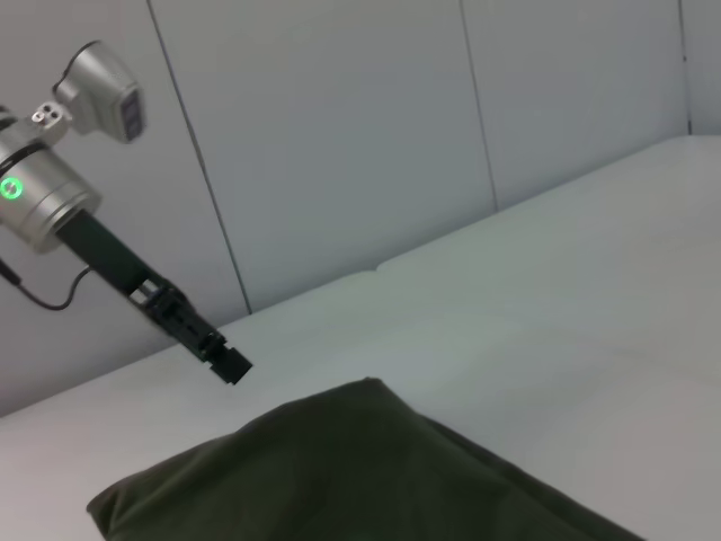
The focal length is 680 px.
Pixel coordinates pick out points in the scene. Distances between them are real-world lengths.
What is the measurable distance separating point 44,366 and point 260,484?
0.397 m

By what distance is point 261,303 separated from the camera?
82.4 centimetres

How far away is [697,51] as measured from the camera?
3.407 feet

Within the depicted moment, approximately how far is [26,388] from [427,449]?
0.487 metres

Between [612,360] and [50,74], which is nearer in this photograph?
[612,360]

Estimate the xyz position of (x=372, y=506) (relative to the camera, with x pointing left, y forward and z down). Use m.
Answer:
(-0.003, 0.408, 0.139)

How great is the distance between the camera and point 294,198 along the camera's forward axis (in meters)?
0.823

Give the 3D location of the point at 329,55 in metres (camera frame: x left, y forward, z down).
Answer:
(0.045, 0.813, -0.258)

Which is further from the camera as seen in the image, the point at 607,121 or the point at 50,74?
the point at 607,121

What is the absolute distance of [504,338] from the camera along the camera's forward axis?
22.92 inches

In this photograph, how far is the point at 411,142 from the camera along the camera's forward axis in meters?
0.887

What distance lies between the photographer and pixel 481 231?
88.8 cm

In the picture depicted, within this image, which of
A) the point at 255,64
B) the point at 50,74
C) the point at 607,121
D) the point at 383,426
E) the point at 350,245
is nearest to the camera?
the point at 383,426

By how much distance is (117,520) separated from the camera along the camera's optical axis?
1.493 feet

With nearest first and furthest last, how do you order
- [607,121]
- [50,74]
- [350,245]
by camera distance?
[50,74]
[350,245]
[607,121]

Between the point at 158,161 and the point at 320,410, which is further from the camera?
the point at 158,161

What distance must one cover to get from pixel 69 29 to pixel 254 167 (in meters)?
0.230

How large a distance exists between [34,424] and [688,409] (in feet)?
1.865

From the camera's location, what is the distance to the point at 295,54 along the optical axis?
794 mm

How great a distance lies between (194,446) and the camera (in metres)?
0.538

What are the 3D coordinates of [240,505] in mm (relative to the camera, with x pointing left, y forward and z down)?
(79, 430, 145)

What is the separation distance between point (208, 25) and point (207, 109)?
0.089 m

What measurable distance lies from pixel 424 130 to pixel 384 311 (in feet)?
0.974
